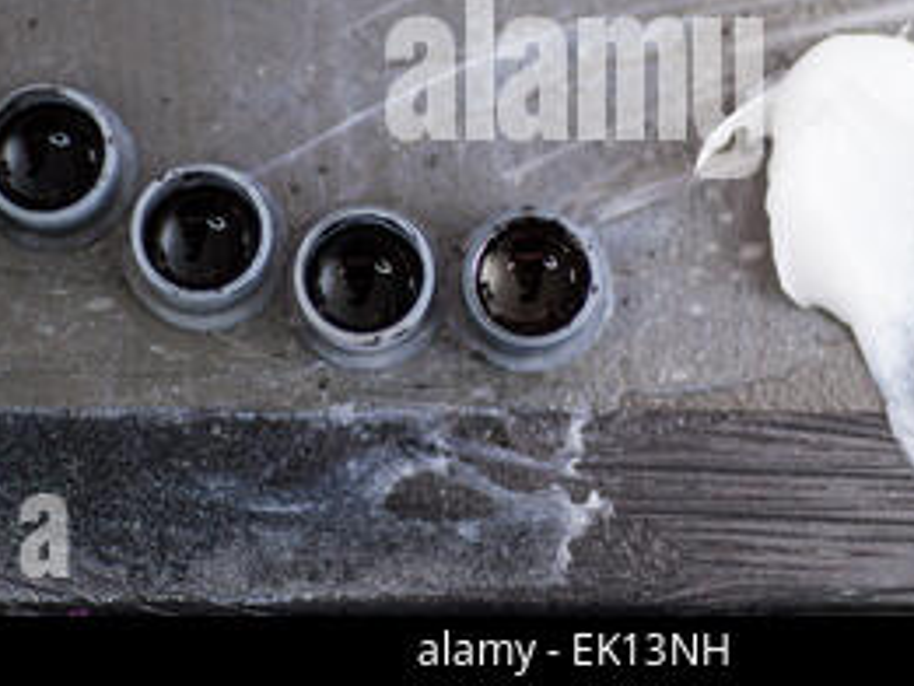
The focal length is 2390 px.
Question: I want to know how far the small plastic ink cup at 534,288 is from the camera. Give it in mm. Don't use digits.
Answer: two hundred twenty-seven millimetres

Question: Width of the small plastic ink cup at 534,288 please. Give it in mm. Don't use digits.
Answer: thirteen millimetres

